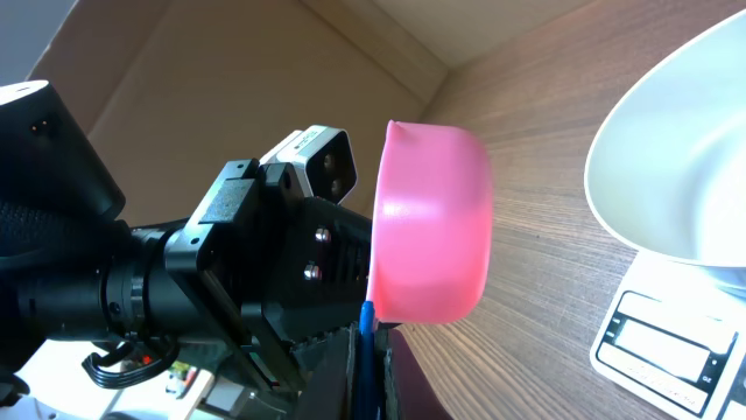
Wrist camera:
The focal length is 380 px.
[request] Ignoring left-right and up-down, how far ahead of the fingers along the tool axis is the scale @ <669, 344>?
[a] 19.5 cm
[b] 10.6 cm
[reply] [b] 10.6 cm
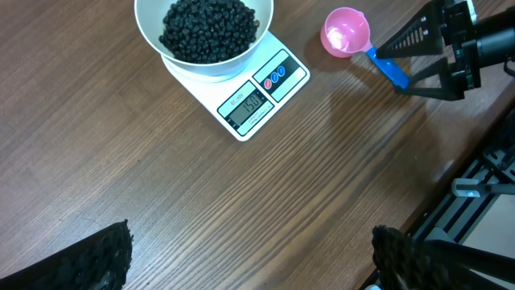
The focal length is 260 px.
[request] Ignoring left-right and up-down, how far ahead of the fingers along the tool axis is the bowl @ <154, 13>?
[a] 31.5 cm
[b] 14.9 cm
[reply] [a] 31.5 cm
